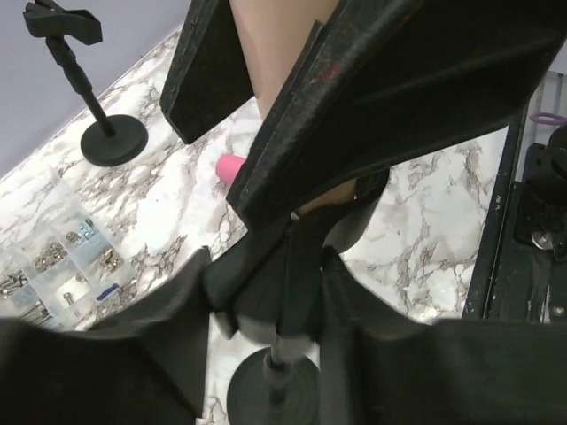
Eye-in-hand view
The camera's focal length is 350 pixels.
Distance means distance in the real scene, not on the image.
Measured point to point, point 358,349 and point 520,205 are 55 centimeters apart.
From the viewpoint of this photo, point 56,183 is 55 centimeters away.
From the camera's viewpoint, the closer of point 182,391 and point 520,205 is point 182,391.
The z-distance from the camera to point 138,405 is 7 centimeters.
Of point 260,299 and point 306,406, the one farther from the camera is point 306,406.
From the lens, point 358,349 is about 7 centimeters away.
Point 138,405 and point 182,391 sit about 3 centimeters from each other.
